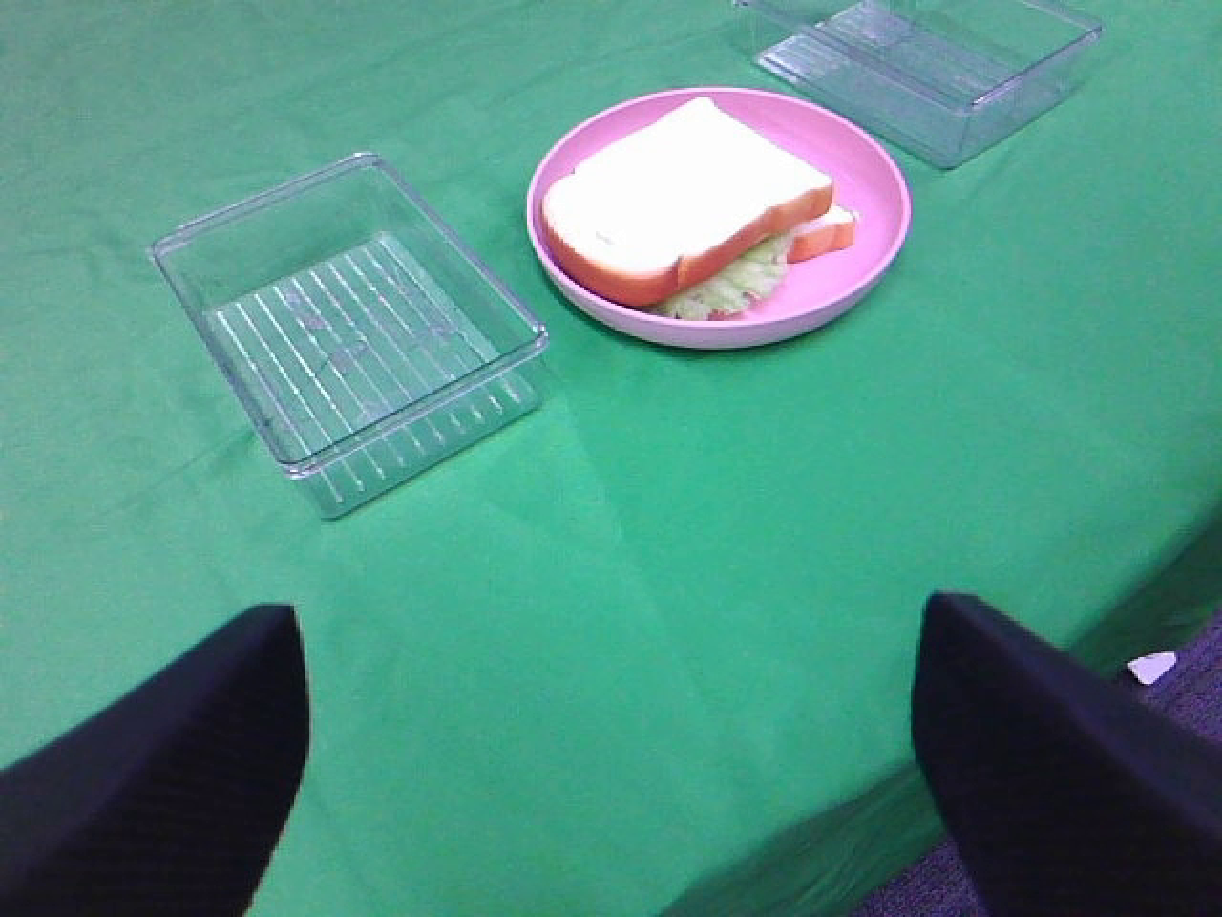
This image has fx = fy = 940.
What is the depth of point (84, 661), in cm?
39.5
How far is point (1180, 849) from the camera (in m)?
0.070
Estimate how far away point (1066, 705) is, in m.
0.089
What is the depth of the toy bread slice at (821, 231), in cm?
54.7
